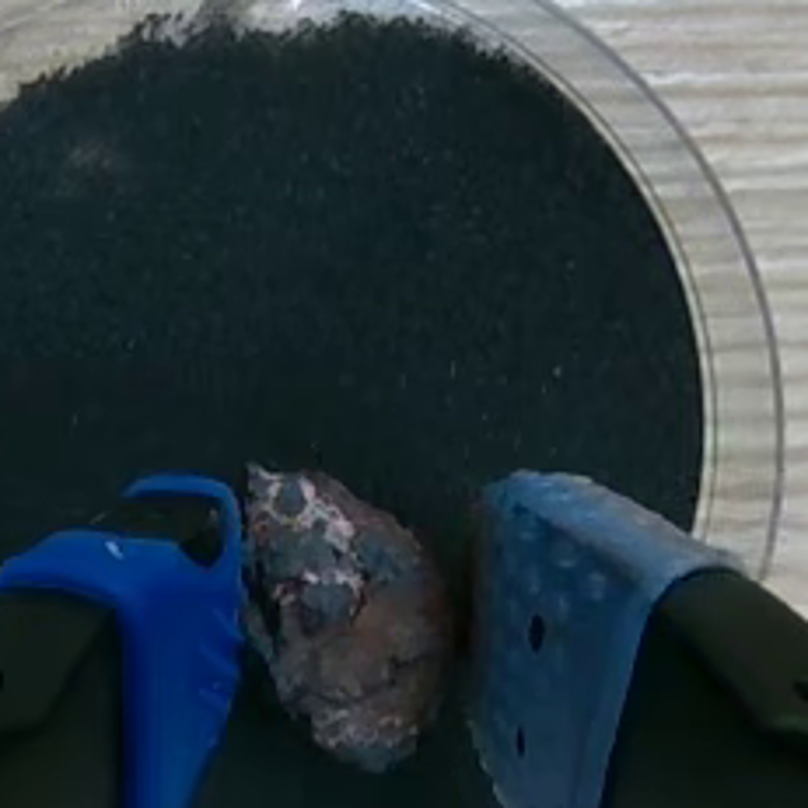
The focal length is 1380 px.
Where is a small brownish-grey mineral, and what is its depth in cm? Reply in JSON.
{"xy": [348, 610], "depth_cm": 13.9}
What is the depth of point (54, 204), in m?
0.12
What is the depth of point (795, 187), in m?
0.13
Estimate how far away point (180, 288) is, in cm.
11.9
